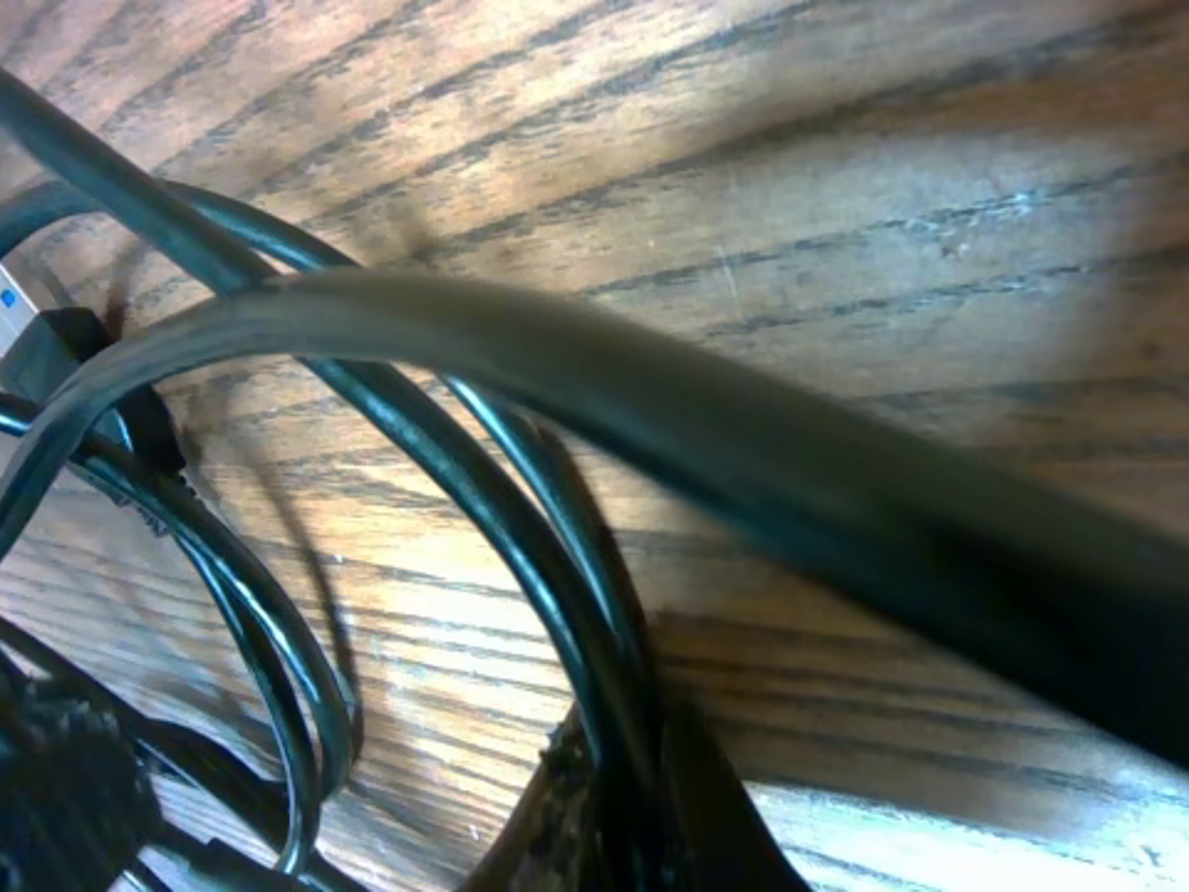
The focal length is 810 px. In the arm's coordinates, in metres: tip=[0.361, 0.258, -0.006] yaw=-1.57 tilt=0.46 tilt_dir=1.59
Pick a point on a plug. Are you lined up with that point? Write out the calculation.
Plug: pixel (45, 335)
Where the gripper would land: (667, 719)
Error right in the picture ≈ -0.102 m
Error up in the picture ≈ 0.035 m
Picture right, in the arm's axes = (cos(yaw), sin(yaw)) = (cos(-1.57), sin(-1.57)) = (0.001, -1.000)
Picture up, in the arm's axes = (-sin(yaw), cos(yaw)) = (1.000, 0.001)
Move = error right × picture right + error up × picture up = -0.102 × (0.001, -1.000) + 0.035 × (1.000, 0.001) = (0.035, 0.102) m
Target = tip + move = (0.361, 0.258) + (0.035, 0.102) = (0.396, 0.360) m
Length of the move = √(0.035² + 0.102²) = 0.108 m
Lined up (within 0.02 m)? 0.108 ≥ 0.02, so no
